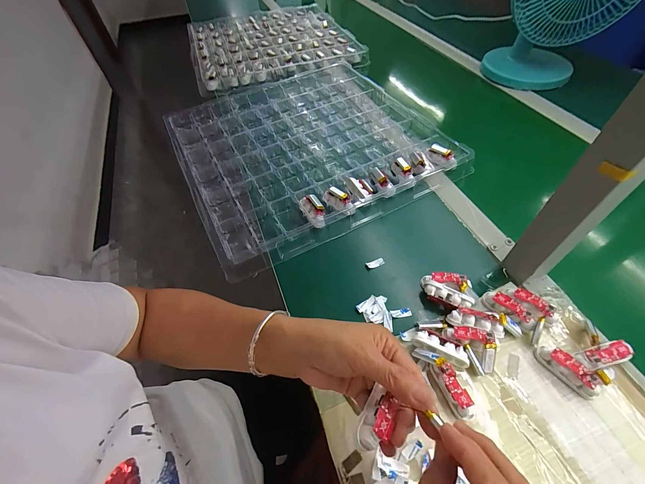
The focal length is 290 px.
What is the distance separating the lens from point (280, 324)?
27.0 cm

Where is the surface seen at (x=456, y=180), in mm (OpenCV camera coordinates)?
(236, -108, 519)

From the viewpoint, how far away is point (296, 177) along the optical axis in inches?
21.75

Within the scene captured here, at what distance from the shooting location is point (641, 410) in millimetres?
302

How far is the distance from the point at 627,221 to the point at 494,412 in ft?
1.657

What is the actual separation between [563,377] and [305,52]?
891 millimetres

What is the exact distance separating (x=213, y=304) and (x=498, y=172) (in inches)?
43.98

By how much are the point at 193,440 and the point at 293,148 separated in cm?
51.3

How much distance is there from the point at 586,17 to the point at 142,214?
1777 millimetres

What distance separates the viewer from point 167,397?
1.255 feet

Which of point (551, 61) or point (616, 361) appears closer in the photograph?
point (616, 361)

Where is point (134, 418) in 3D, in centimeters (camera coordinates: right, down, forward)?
(-16.1, 15.1, 25.3)

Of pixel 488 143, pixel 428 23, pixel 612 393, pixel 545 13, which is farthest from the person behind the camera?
pixel 488 143

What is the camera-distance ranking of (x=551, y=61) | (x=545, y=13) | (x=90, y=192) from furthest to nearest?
1. (x=90, y=192)
2. (x=551, y=61)
3. (x=545, y=13)

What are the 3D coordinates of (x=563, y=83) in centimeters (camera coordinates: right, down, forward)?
(57.7, -37.9, 70.5)

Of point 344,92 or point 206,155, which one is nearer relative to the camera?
point 206,155

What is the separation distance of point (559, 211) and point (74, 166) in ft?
6.414

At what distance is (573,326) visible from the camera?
356mm

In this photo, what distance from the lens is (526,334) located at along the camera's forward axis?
352mm

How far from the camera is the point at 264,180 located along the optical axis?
21.36 inches

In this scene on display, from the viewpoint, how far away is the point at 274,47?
0.869 m

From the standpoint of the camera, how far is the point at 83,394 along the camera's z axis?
0.706 feet
